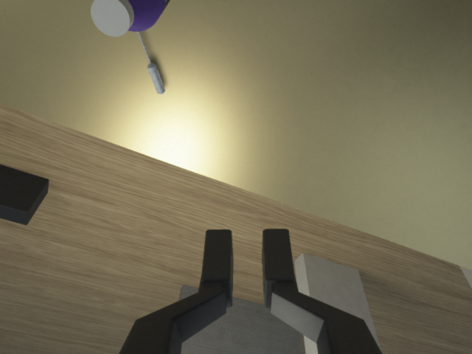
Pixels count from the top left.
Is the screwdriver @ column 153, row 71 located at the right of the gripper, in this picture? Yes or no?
no
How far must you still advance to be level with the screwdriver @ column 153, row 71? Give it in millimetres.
373mm
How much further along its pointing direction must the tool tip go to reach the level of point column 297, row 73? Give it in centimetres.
38.3cm
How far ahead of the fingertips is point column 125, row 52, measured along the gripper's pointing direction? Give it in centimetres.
38.7cm
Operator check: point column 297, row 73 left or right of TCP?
right
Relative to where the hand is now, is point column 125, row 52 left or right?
left
